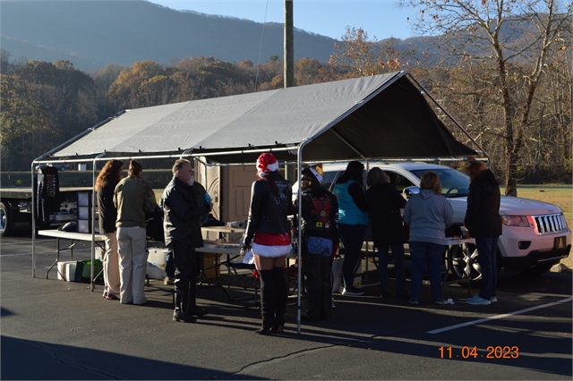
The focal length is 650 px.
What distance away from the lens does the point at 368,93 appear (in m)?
8.48

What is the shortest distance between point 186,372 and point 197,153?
465 centimetres

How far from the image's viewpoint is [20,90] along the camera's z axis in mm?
56625

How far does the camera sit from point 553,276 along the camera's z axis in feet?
38.2

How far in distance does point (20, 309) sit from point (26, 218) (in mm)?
12310

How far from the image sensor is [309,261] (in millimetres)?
7910

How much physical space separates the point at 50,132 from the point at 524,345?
56.3m

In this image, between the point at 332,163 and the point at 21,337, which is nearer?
the point at 21,337

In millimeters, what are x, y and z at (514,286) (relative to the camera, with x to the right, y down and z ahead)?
(3771, 1593, 10766)

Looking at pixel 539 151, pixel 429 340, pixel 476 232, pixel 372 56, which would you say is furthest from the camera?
pixel 372 56

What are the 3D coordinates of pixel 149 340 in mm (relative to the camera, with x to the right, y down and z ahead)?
(-1547, 1688, 7320)

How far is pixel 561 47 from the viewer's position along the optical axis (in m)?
15.2

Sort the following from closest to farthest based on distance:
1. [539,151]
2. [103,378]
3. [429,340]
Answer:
[103,378] → [429,340] → [539,151]

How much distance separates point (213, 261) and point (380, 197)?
10.7 feet

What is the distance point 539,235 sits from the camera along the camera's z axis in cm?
1036

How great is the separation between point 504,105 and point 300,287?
1009 cm

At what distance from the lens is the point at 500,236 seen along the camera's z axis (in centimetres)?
1018

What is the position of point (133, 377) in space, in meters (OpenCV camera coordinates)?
(-1.39, 1.71, 5.92)

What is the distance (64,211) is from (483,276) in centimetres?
1071

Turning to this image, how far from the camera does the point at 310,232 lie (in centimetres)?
790

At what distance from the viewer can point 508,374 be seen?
5.89 meters

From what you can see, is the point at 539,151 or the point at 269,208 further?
the point at 539,151

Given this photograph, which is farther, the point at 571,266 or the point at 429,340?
the point at 571,266
